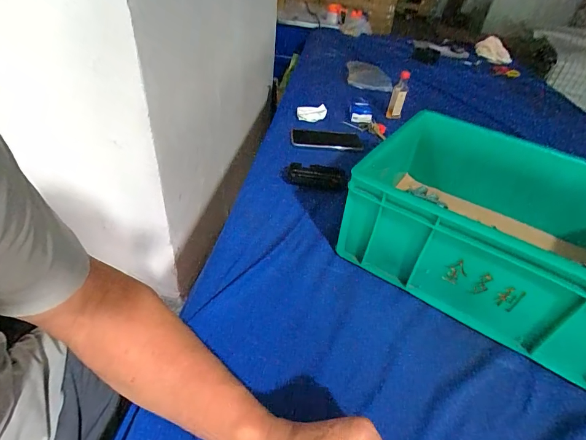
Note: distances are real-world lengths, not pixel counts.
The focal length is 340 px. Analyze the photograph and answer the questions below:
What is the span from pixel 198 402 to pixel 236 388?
34 millimetres

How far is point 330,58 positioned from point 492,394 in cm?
139.8

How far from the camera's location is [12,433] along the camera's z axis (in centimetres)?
32.9

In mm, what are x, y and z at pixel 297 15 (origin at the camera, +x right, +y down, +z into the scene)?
(23, -1008, 1679)

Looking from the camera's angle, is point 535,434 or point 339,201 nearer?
point 535,434

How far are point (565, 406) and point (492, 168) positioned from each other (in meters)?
0.358

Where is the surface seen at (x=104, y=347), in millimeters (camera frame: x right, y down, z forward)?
(-175, 118, 316)

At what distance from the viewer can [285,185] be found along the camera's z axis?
63.6 centimetres

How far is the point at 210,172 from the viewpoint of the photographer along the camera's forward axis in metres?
1.359

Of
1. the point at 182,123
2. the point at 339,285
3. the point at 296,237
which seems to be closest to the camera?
the point at 339,285

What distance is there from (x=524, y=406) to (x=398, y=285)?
0.183 metres

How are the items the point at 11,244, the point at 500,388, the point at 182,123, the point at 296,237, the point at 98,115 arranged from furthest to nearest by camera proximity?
the point at 182,123
the point at 98,115
the point at 296,237
the point at 500,388
the point at 11,244

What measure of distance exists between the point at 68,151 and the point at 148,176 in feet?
0.681

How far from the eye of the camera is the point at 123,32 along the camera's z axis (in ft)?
2.119

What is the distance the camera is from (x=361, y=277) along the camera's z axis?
0.482 metres

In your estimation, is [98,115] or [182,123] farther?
[182,123]

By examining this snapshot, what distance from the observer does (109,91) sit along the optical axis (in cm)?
74.9

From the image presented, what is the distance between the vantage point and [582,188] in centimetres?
53.2

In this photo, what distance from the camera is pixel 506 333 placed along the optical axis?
0.417 metres

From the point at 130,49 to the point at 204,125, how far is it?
52.5cm

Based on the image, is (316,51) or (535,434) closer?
(535,434)

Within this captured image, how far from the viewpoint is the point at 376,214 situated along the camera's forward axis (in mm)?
442

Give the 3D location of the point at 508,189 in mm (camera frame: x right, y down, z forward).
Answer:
(375, -53, 593)
